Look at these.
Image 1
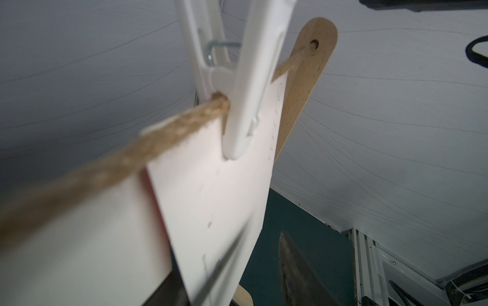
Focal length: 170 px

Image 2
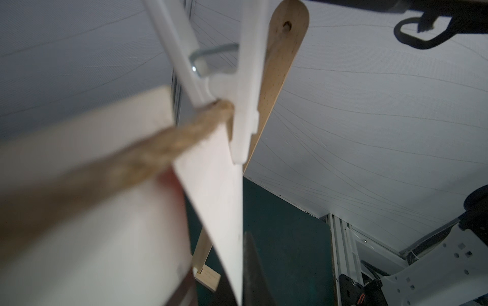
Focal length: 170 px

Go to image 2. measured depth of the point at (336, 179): 0.586 m
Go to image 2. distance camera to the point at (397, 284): 0.346 m
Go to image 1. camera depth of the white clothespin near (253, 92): 0.054 m
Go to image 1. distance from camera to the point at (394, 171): 0.479 m
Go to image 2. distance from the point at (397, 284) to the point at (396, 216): 0.300 m
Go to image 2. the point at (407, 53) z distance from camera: 0.392 m
